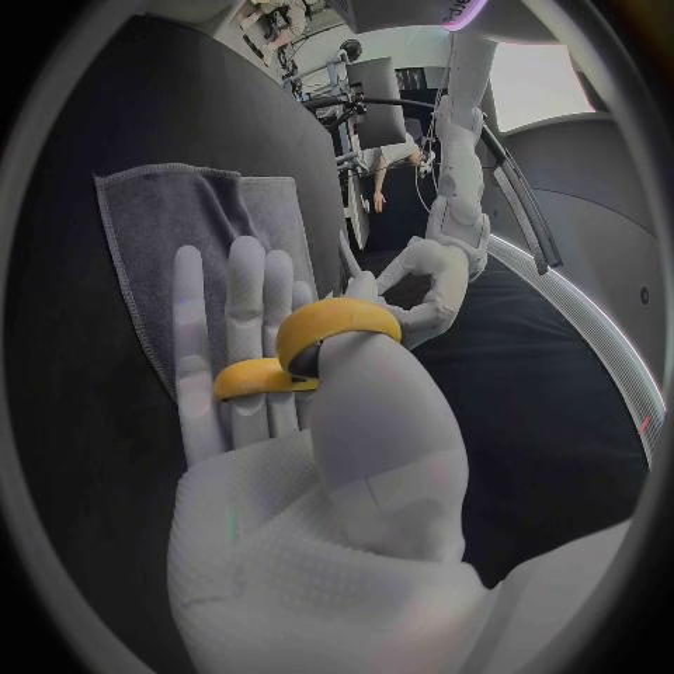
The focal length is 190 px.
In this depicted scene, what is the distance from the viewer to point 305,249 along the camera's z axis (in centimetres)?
33.6

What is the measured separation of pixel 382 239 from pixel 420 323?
217.7 cm

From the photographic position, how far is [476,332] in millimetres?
1020

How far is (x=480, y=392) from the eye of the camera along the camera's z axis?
30.04 inches

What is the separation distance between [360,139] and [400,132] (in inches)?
11.23

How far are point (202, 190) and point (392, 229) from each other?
2299 mm

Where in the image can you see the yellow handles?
(316, 344)

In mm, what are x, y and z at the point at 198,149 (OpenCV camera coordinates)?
(-132, -146, 123)

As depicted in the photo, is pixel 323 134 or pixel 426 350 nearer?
pixel 323 134

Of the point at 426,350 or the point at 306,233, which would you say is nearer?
the point at 306,233

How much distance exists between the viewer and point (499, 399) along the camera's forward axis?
0.696 meters

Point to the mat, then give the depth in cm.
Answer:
[184,232], 11.9 cm

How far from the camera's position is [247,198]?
191mm

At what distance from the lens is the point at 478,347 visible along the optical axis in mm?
944

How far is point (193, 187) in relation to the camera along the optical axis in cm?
12.1

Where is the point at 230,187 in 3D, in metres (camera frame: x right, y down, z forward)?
(-0.102, -0.117, 0.150)

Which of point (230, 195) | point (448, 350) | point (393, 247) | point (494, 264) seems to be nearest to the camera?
point (230, 195)

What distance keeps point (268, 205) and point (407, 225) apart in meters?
2.217

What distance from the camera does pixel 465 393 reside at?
2.615ft
